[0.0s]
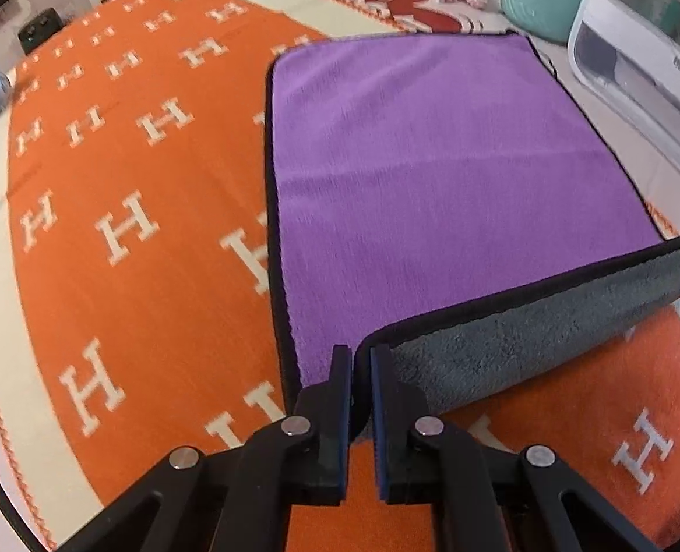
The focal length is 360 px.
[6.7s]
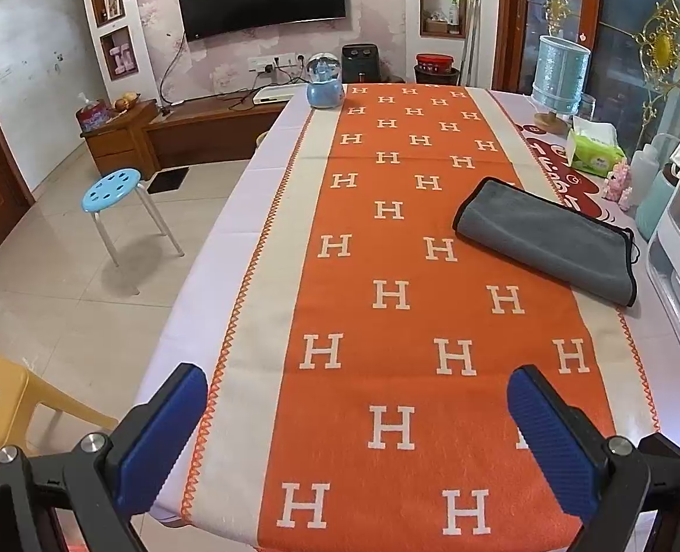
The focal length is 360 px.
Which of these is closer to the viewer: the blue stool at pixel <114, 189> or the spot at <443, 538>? I'd say the spot at <443, 538>.
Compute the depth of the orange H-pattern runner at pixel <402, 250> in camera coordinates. 49.9 centimetres from the camera.
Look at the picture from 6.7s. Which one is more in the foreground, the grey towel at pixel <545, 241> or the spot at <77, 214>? The grey towel at pixel <545, 241> is closer to the camera.
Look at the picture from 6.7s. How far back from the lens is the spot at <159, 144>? I'd estimate 218.1 centimetres.
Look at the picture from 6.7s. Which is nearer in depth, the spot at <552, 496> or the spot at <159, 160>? The spot at <552, 496> is the nearer one.
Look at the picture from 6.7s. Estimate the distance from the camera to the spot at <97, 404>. Around 114.7 centimetres.
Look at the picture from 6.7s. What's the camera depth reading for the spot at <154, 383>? Depth: 37.8 centimetres.
